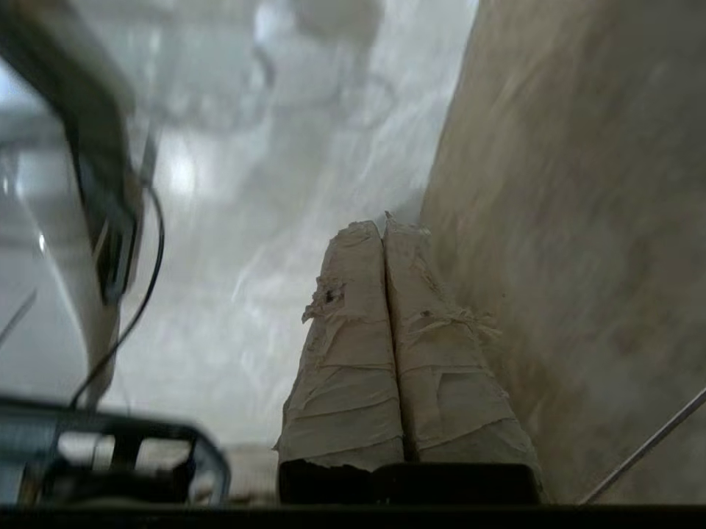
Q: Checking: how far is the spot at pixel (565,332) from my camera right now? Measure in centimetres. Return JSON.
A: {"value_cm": 45.4}
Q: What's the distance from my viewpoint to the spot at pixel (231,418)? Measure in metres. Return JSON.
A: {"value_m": 1.220}
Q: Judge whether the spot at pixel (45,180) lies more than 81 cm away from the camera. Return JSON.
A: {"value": false}
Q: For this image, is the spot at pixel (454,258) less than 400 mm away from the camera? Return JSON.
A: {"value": false}
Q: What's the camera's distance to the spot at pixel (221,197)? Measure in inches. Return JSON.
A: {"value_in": 30.7}
